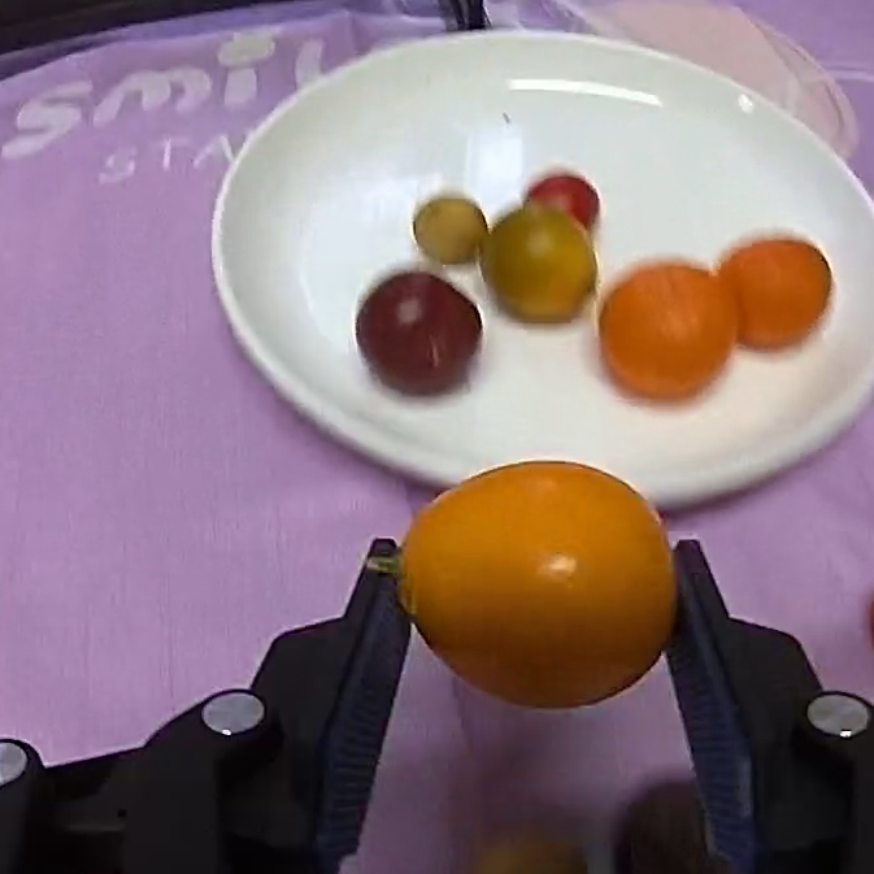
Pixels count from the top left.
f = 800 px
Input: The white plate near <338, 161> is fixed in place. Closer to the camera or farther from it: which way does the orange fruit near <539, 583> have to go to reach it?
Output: farther
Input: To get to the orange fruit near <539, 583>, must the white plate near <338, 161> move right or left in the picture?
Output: right
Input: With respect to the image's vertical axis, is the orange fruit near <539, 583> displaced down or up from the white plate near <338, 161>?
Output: down
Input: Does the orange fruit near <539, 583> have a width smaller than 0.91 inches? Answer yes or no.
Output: no
